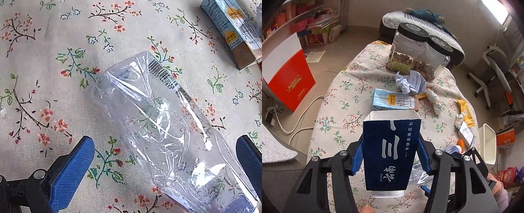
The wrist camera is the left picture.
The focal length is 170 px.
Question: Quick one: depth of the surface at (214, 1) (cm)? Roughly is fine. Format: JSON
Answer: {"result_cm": 18}

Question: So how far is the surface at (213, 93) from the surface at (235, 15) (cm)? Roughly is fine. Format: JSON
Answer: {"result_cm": 12}

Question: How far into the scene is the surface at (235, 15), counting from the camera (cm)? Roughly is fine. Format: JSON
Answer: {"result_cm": 18}

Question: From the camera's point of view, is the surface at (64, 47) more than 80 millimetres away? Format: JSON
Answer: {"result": true}

